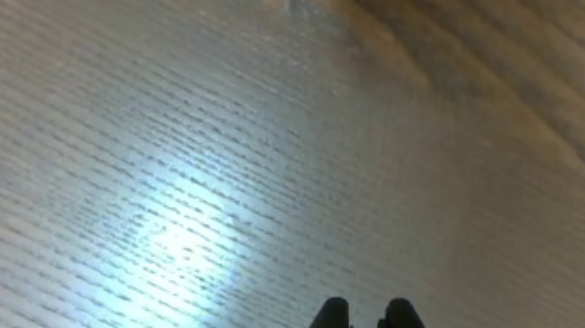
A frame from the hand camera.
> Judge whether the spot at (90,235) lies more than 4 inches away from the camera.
yes
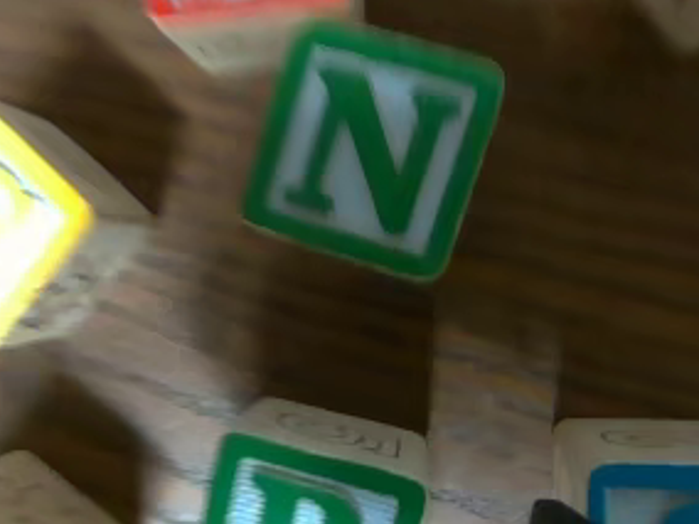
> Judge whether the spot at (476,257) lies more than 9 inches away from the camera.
no
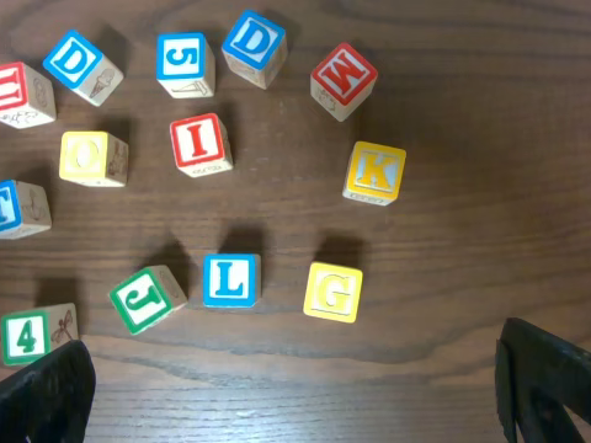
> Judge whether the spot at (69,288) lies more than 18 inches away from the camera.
no
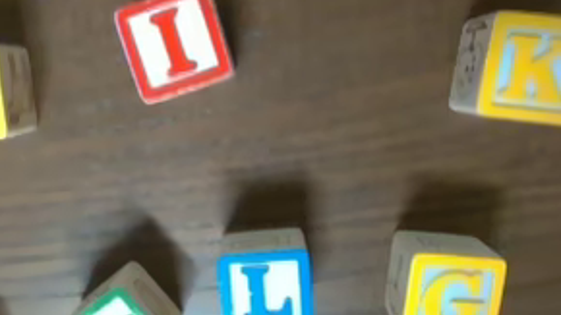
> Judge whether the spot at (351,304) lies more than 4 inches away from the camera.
yes
